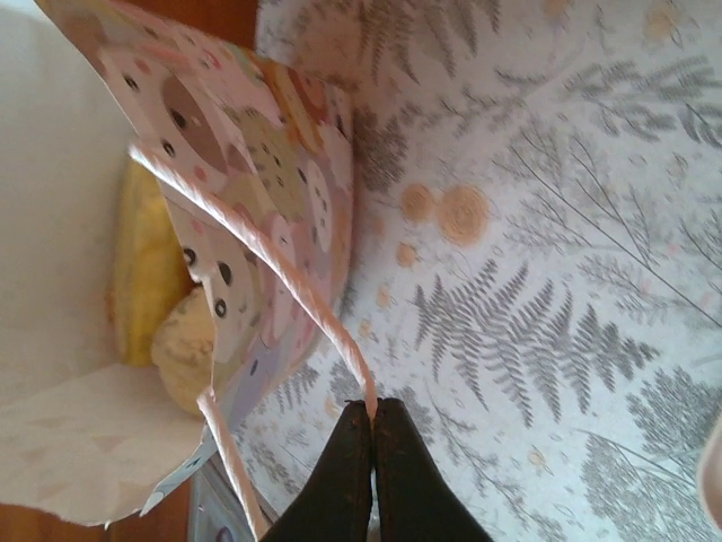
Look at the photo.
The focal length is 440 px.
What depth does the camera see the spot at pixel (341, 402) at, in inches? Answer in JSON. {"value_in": 15.9}
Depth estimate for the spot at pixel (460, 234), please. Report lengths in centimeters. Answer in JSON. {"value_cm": 29.6}
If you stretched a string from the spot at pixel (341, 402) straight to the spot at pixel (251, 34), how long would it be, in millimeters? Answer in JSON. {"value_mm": 399}
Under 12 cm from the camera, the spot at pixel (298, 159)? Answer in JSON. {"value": false}
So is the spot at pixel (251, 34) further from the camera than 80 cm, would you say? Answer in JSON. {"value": false}
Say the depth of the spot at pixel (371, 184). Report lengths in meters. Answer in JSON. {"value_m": 0.353}
